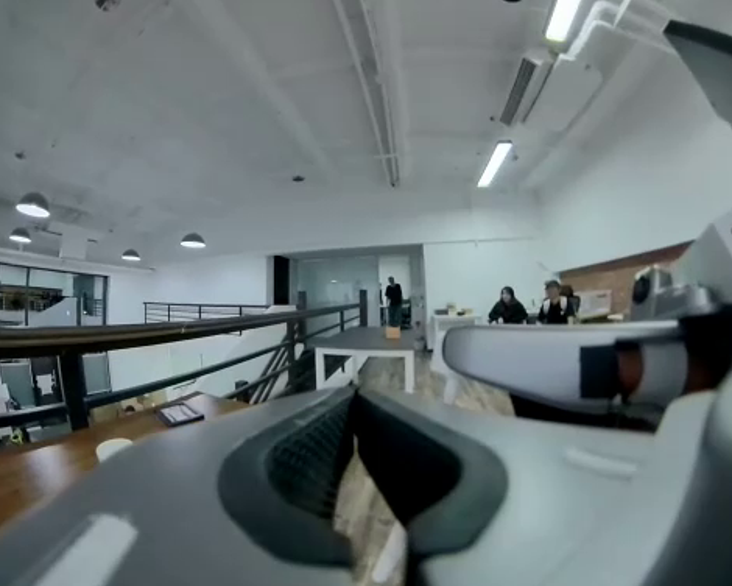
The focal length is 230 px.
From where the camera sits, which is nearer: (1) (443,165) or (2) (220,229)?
(1) (443,165)

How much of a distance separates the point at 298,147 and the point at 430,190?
9.209 feet

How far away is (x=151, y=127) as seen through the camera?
2077 millimetres

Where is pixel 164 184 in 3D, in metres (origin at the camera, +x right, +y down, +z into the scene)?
(-4.035, -2.111, 3.443)

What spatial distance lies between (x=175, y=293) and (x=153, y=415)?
20.371ft

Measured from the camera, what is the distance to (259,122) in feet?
8.41

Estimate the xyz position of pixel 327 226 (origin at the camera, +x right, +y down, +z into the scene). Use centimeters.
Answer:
(-80.9, -141.5, 482.3)

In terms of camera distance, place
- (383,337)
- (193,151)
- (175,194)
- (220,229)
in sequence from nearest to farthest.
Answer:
(383,337) < (193,151) < (175,194) < (220,229)

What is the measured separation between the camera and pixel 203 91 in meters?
1.82

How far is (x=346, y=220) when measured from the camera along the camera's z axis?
4792 millimetres

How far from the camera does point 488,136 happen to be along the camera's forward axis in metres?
3.08

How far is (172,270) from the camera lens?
501.0 centimetres

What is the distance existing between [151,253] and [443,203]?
7.62m

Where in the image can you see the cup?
(111, 449)

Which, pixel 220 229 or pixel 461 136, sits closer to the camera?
pixel 461 136

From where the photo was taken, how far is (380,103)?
2.44 metres

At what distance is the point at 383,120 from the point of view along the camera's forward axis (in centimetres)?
277.7

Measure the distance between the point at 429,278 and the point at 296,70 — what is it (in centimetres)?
404.0
